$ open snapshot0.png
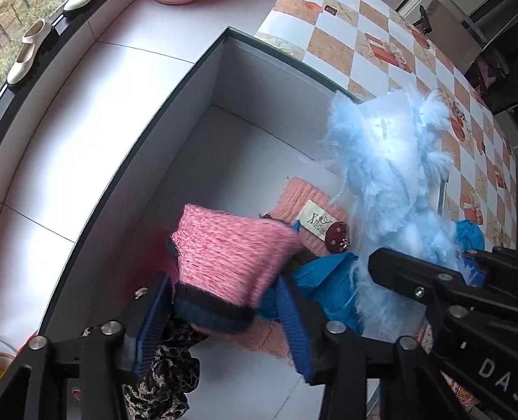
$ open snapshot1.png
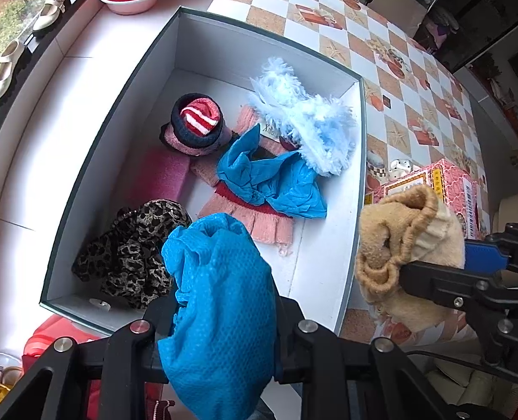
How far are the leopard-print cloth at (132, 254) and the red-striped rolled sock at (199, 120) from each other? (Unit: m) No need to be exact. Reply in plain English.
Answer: Straight-line distance, the leopard-print cloth at (132, 254) to the red-striped rolled sock at (199, 120): 0.12 meters.
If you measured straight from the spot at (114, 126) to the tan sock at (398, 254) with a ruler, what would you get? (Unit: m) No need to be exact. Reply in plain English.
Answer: The 3D distance between the spot at (114, 126) and the tan sock at (398, 254) comes to 0.20 meters.
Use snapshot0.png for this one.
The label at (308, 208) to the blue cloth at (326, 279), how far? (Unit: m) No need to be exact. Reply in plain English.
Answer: The vector from the label at (308, 208) to the blue cloth at (326, 279) has a length of 0.06 meters.
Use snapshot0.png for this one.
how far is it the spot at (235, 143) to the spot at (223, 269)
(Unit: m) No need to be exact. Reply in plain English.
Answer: Going straight from the spot at (235, 143) to the spot at (223, 269) covers 0.14 meters.
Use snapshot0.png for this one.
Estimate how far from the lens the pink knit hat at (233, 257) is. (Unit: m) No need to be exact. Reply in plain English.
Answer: The depth of the pink knit hat at (233, 257) is 0.11 meters.
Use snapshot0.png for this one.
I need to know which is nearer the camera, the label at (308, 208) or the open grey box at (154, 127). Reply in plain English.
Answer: Of the label at (308, 208) and the open grey box at (154, 127), the lower depth value goes to the open grey box.
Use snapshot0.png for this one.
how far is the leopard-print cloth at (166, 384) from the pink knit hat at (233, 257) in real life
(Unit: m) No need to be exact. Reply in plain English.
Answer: The pink knit hat at (233, 257) and the leopard-print cloth at (166, 384) sit about 0.09 meters from each other.
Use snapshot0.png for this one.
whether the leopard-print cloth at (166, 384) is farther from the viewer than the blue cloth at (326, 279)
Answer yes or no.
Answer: no
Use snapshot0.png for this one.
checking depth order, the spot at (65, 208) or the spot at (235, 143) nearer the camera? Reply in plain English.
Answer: Comparing the spot at (65, 208) and the spot at (235, 143), the smaller distance from the camera belongs to the spot at (235, 143).
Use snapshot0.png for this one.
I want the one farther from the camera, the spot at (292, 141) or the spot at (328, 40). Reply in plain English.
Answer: As for the spot at (292, 141) and the spot at (328, 40), the farther away is the spot at (328, 40).
